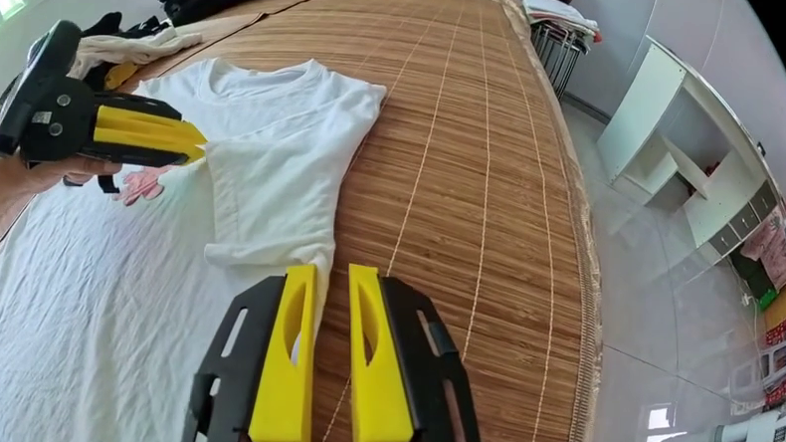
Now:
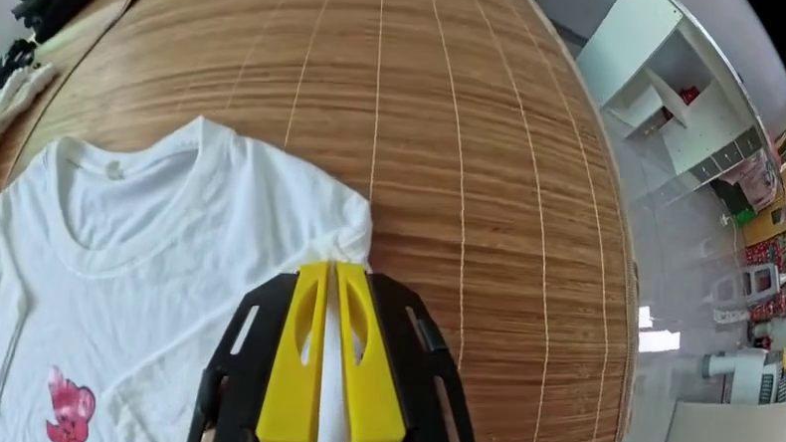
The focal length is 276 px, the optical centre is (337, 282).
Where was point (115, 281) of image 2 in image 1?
[239, 108]
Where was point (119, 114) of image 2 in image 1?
[257, 61]
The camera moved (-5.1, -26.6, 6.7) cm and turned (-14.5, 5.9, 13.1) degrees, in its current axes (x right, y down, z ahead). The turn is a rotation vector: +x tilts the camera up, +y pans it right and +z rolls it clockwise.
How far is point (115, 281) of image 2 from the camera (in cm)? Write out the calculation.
Same point in image 1: (239, 108)
Lens distortion: too large to triangulate
Estimated depth ≈ 17.3 cm
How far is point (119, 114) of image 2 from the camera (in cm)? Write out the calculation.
Same point in image 1: (257, 61)
Lens distortion: too large to triangulate
Estimated depth ≈ 20.8 cm
